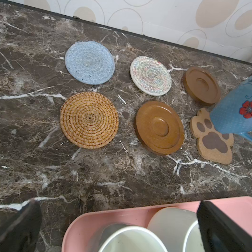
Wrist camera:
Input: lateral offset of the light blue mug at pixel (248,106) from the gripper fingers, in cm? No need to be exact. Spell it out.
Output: Twenty centimetres to the right
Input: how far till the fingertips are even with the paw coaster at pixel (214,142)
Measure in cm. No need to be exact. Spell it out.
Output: Twenty-four centimetres
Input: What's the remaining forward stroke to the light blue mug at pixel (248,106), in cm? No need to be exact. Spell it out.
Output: Seventeen centimetres
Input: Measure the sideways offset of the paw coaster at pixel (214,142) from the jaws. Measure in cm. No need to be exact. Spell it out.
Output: Twenty-two centimetres to the right
